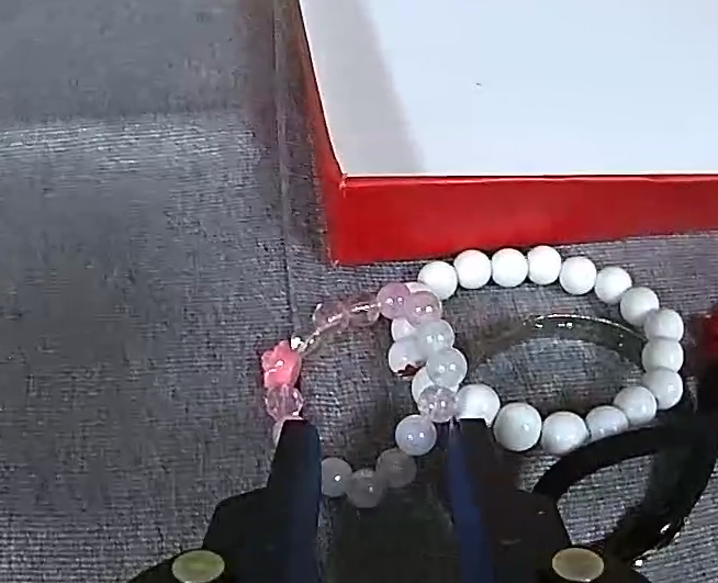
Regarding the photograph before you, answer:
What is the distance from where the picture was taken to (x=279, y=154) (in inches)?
7.24

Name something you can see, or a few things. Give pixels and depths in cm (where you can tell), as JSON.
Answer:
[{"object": "white bead bracelet", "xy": [597, 283]}, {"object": "red box", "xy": [652, 204], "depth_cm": 15.8}, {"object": "black strap", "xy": [661, 479], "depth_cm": 13.7}, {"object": "pale pink bead bracelet", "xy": [366, 479]}]

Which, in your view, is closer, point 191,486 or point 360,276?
point 191,486

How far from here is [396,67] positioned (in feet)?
0.646

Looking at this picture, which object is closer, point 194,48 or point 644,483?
point 644,483

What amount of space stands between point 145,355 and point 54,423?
0.026 metres

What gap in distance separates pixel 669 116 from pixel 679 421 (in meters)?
0.114

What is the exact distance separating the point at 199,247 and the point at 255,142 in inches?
1.54

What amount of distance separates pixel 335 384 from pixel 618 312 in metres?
0.074

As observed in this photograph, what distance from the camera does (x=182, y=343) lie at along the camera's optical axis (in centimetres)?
15.1

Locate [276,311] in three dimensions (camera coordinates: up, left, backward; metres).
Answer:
(-0.005, 0.019, -0.157)

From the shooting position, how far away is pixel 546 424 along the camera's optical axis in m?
0.127

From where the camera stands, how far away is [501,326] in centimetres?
15.8

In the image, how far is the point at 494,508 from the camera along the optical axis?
0.092 m

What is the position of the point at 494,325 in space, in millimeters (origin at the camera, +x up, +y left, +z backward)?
(-8, -32, -158)

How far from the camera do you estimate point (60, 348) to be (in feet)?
0.480

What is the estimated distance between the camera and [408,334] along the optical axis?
5.71 inches

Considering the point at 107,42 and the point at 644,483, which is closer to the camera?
the point at 644,483
